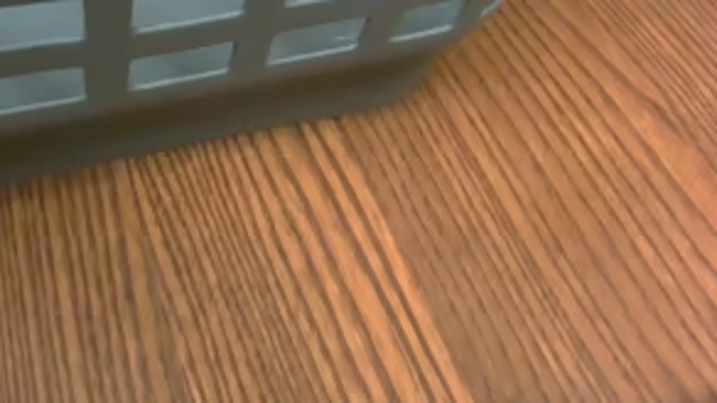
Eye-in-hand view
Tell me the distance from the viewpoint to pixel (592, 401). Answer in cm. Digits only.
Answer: 22.6
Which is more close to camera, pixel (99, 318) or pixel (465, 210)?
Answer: pixel (99, 318)
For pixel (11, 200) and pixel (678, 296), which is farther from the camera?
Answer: pixel (678, 296)
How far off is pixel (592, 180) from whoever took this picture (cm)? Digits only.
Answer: 27.3
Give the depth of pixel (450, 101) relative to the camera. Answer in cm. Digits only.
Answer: 28.0
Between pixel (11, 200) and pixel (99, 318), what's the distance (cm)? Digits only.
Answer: 4.6
